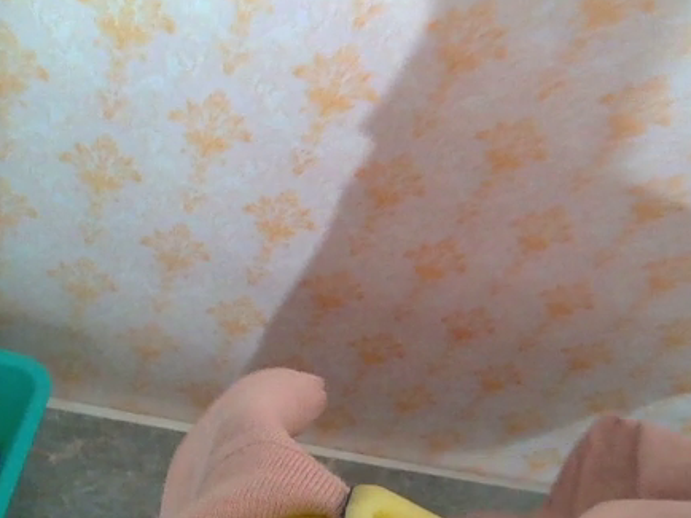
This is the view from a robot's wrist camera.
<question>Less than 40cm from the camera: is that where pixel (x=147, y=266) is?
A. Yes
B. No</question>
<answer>B.</answer>
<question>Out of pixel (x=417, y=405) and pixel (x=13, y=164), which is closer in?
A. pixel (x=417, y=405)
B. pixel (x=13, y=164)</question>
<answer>B.</answer>
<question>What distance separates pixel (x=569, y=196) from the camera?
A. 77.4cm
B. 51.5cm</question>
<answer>B.</answer>
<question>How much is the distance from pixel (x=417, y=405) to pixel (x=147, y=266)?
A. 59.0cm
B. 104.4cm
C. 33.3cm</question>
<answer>C.</answer>
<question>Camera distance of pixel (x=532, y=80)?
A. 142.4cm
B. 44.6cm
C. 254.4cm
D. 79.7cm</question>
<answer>B.</answer>
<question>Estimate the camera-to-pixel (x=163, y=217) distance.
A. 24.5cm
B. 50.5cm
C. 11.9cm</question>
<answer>B.</answer>
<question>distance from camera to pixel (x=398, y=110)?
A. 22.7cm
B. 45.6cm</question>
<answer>B.</answer>
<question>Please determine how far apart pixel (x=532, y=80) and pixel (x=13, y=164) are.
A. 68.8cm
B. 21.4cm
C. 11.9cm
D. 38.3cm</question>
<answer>D.</answer>
